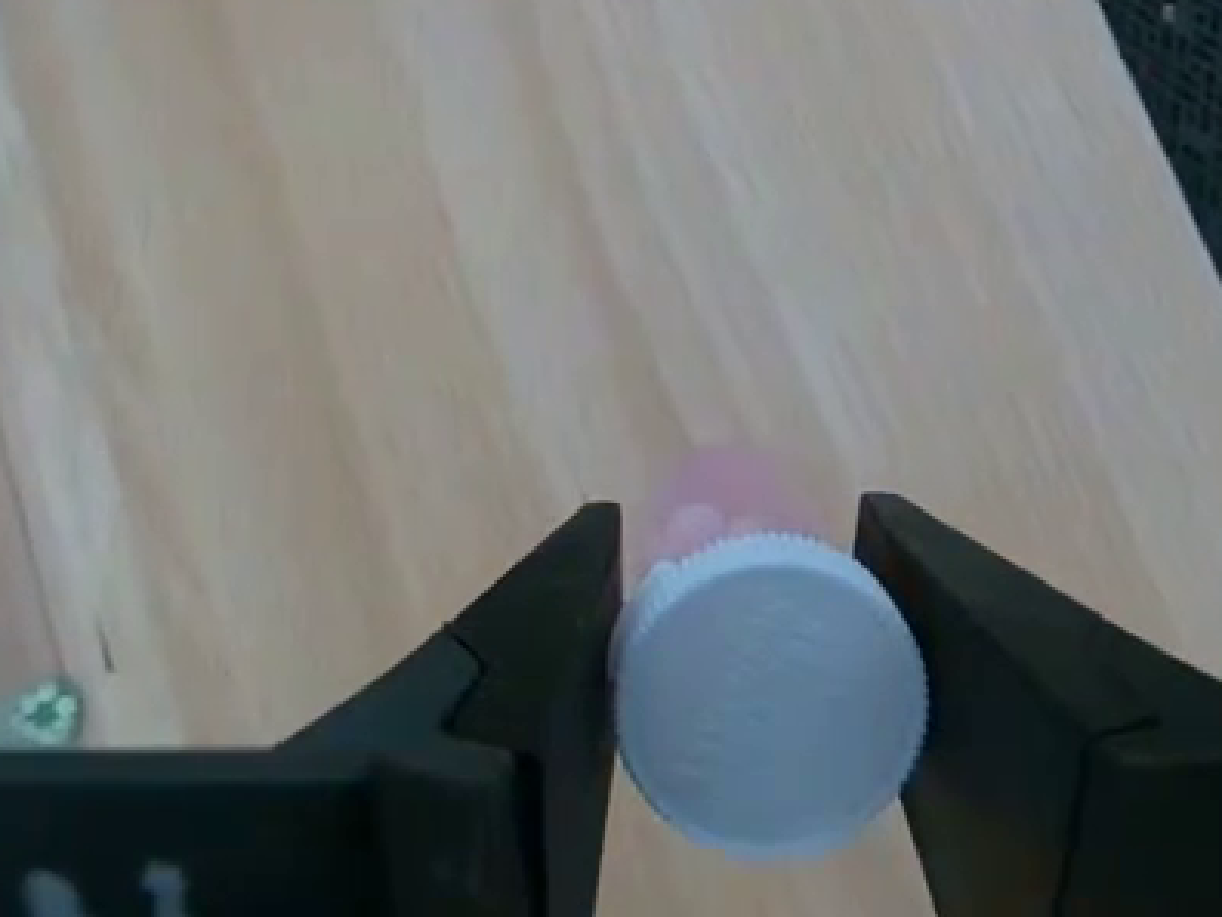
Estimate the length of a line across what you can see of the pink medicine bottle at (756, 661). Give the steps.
True size ~ 2.6 cm
Endpoints: (628, 769), (866, 569)
Size in pixels = sqrt((866 - 628)**2 + (769 - 569)**2) = 311 px
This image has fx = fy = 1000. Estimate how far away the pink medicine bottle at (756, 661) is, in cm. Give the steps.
Distance from the camera = focal length * true size / size in pixels = 1000 * 2.6 / 311 = 8.4 cm
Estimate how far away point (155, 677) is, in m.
0.325
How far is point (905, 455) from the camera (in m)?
0.165
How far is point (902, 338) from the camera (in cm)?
16.7
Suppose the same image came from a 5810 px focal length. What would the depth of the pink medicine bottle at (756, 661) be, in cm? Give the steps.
Distance from the camera = focal length * true size / size in pixels = 5810 * 2.6 / 311 = 48.6 cm
